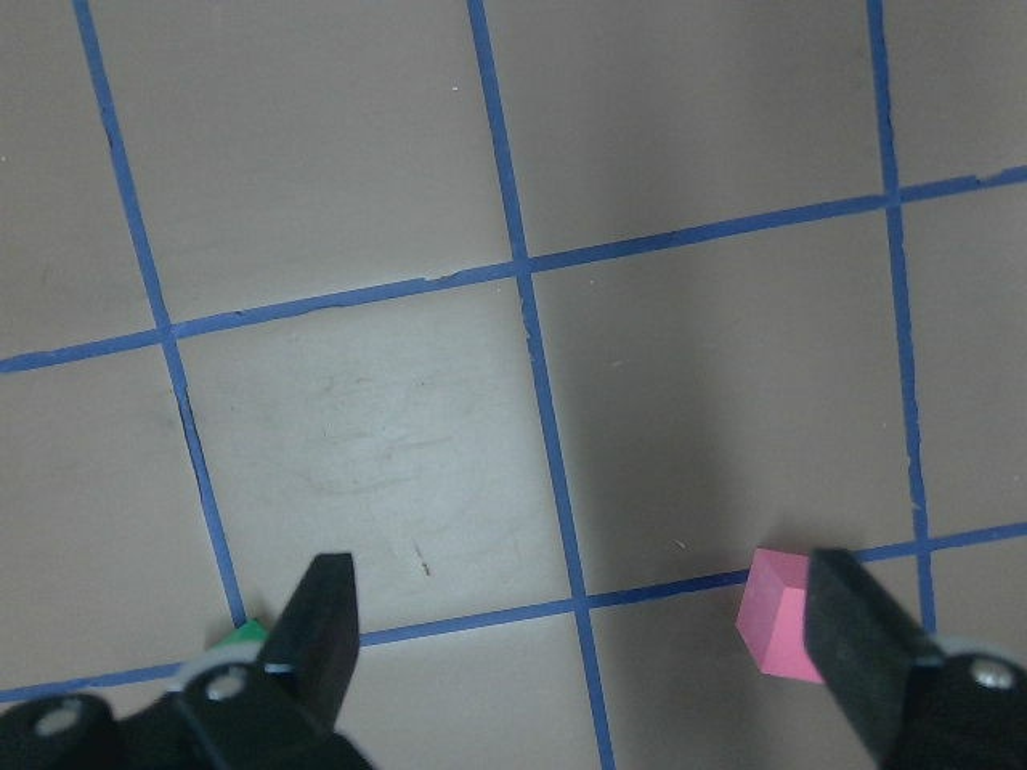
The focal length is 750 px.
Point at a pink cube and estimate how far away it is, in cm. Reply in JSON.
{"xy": [772, 613], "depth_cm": 46.2}
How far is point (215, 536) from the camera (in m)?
0.514
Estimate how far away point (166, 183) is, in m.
0.470
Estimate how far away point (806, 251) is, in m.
0.476
